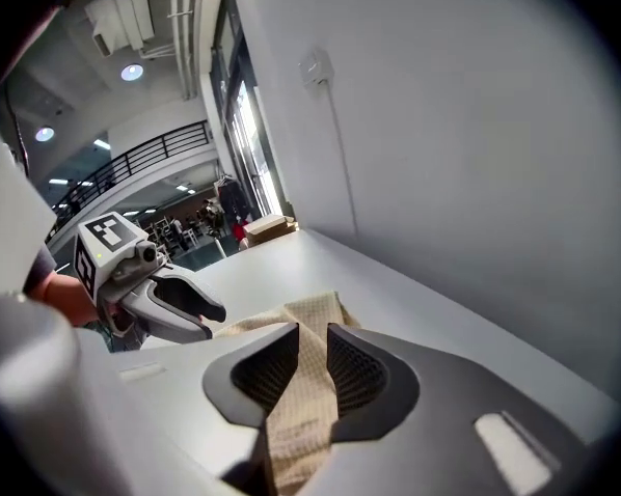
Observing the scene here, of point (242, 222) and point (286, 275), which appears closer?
point (286, 275)

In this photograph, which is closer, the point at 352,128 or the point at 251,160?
the point at 352,128

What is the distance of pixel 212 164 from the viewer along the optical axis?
151.34 inches

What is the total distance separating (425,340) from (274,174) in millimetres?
1711

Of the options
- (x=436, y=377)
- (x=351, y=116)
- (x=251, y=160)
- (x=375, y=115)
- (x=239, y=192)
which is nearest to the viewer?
(x=436, y=377)

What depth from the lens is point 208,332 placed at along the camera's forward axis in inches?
5.16

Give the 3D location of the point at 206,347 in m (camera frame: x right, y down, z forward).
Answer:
(-0.048, 0.045, 0.057)

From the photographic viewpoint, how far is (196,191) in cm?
395.7

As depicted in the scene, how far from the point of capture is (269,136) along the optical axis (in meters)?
1.351

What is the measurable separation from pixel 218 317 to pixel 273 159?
1636 millimetres

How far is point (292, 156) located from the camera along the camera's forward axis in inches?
22.45

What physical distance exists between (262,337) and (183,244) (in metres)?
5.581

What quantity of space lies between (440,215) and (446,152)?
0.360 feet

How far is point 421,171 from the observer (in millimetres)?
231

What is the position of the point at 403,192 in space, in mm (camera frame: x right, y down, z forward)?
(187, -113, 280)

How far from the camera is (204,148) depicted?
3.501m

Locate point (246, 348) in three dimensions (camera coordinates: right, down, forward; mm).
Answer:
(-31, 48, 65)

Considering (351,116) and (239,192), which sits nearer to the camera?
(351,116)

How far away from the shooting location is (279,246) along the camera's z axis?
1.965 feet

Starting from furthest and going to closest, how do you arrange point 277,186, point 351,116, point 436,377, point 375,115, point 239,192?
point 239,192 > point 277,186 > point 351,116 > point 375,115 > point 436,377

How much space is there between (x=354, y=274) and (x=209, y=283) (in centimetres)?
45.8

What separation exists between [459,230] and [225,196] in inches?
143.93

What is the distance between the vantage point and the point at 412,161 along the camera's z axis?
9.26 inches
